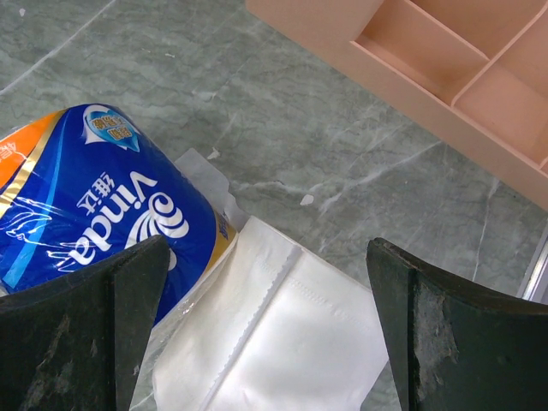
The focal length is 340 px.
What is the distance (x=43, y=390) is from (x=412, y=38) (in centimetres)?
26.0

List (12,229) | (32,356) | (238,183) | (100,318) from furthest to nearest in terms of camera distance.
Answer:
(238,183)
(12,229)
(100,318)
(32,356)

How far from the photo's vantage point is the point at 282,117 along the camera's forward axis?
25.5 centimetres

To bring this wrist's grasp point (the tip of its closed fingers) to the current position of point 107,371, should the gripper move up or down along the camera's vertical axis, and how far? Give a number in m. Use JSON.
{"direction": "down", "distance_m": 0.031}

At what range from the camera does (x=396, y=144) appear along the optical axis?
26.6 cm

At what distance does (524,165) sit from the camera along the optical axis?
0.239m

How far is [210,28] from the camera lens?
24.9 cm

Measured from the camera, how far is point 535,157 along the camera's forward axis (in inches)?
9.50

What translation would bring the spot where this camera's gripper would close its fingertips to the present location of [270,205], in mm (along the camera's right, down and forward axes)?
(-5, -15, 104)

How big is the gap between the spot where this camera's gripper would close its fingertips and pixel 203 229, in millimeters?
41

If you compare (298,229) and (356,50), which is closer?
(356,50)

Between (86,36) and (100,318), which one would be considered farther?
(86,36)

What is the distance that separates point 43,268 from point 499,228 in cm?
31.3

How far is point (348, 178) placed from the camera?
0.261 m

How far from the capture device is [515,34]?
0.198 meters

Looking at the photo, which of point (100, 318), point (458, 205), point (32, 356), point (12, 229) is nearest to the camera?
point (32, 356)

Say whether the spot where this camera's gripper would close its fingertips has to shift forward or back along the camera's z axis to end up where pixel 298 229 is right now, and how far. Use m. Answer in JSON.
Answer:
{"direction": "forward", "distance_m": 0.106}

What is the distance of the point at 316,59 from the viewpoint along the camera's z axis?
259 mm

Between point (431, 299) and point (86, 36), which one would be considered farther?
point (86, 36)

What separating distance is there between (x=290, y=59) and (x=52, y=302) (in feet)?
0.765

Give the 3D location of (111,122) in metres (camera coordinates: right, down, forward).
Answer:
(-0.083, -0.040, 0.165)

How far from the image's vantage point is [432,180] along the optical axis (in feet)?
0.886

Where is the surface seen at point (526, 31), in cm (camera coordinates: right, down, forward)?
(15.2, -10.6, 20.6)

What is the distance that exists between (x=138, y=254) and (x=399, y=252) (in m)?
0.093

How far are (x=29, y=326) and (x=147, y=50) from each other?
23.0cm

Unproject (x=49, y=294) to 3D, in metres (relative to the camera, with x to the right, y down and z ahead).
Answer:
(-0.056, 0.022, 0.080)

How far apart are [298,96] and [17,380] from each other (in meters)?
0.234
